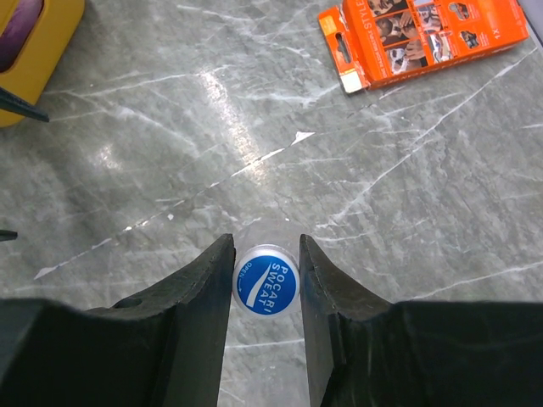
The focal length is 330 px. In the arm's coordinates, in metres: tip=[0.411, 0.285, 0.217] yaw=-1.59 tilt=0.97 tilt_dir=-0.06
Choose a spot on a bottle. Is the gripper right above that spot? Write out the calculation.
Bottle: pixel (266, 271)
Spot straight below the gripper: (265, 242)
Gap right in the picture ≈ 0.000 m
Gap up in the picture ≈ -0.011 m
Picture right, in the arm's axes = (cos(yaw), sin(yaw)) = (cos(-1.59), sin(-1.59)) = (-0.019, -1.000)
Picture up, in the arm's axes = (-sin(yaw), cos(yaw)) = (1.000, -0.019)
Move = gap right × picture right + gap up × picture up = 0.000 × (-0.019, -1.000) + (-0.011) × (1.000, -0.019) = (-0.011, 0.000) m
Target = tip + move = (0.411, 0.285) + (-0.011, 0.000) = (0.400, 0.285) m
Length of the move = √((-0.011)² + 0.000²) = 0.011 m
Lined up (within 0.02 m)? 0.011 < 0.02, so yes
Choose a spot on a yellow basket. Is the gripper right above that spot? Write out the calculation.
Yellow basket: pixel (25, 80)
Spot straight below the gripper: (265, 242)
Gap right in the picture ≈ -0.227 m
Gap up in the picture ≈ 0.149 m
Picture right, in the arm's axes = (cos(yaw), sin(yaw)) = (cos(-1.59), sin(-1.59)) = (-0.019, -1.000)
Picture up, in the arm's axes = (-sin(yaw), cos(yaw)) = (1.000, -0.019)
Move = gap right × picture right + gap up × picture up = -0.227 × (-0.019, -1.000) + 0.149 × (1.000, -0.019) = (0.153, 0.224) m
Target = tip + move = (0.411, 0.285) + (0.153, 0.224) = (0.564, 0.509) m
Length of the move = √(0.153² + 0.224²) = 0.271 m
Lined up (within 0.02 m)? 0.271 ≥ 0.02, so no
